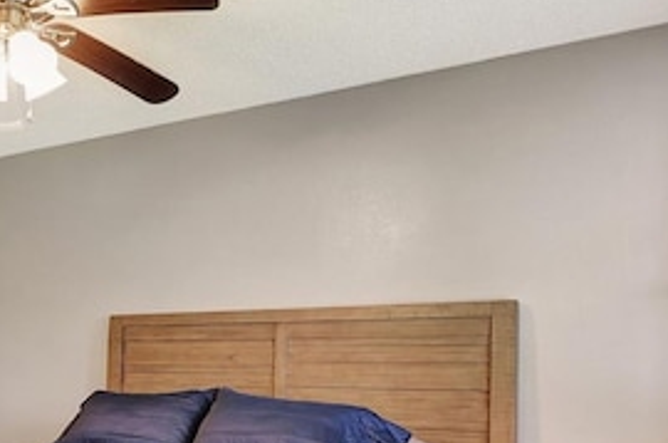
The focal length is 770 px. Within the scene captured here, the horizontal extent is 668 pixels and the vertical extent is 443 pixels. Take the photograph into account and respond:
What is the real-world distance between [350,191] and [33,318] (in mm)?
1957

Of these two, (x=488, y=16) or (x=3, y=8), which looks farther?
(x=488, y=16)

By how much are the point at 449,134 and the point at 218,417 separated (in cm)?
148

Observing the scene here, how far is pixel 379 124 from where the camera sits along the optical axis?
3506 millimetres

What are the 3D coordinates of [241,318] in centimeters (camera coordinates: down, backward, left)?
(45, -357, 44)

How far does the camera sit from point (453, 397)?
10.3 ft

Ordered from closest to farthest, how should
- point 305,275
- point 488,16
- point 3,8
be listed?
1. point 3,8
2. point 488,16
3. point 305,275

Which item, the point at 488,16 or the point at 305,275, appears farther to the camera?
the point at 305,275

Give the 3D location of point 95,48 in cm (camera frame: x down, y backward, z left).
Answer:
(-51, -226, 70)

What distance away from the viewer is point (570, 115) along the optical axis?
3.24m

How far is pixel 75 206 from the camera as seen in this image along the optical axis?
4112 mm

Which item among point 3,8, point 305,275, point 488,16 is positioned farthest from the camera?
point 305,275

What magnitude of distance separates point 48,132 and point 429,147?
1.95m

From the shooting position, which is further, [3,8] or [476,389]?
[476,389]

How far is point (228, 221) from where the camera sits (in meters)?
3.74

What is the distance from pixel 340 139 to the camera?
357cm

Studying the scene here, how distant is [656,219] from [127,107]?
7.35 ft

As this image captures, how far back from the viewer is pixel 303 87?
11.6ft

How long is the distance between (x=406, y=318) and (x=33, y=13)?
1882 millimetres

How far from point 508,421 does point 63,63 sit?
7.29 feet

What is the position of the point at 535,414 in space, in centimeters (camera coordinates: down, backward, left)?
(74, -308, -74)

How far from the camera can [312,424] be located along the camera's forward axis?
272cm

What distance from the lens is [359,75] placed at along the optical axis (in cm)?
343
